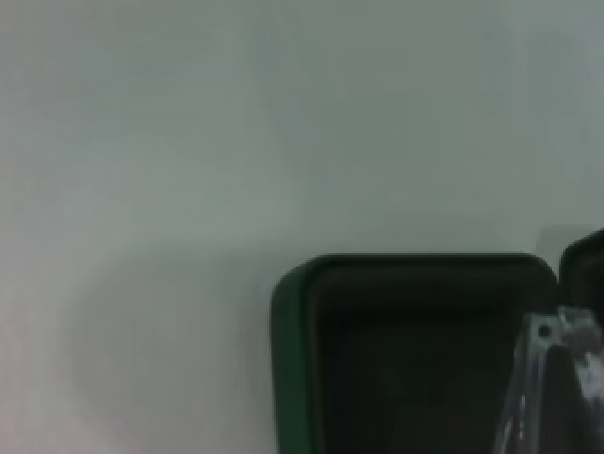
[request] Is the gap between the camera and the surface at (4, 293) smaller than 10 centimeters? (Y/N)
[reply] N.
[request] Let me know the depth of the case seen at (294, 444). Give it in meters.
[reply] Maybe 0.215 meters.
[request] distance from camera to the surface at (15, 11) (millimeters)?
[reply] Maybe 221 millimeters.
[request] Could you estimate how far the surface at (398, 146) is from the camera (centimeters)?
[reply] Roughly 25.1 centimeters from the viewpoint.
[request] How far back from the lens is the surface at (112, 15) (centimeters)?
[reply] 22.9 centimeters.
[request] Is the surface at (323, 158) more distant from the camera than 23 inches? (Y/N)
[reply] N.
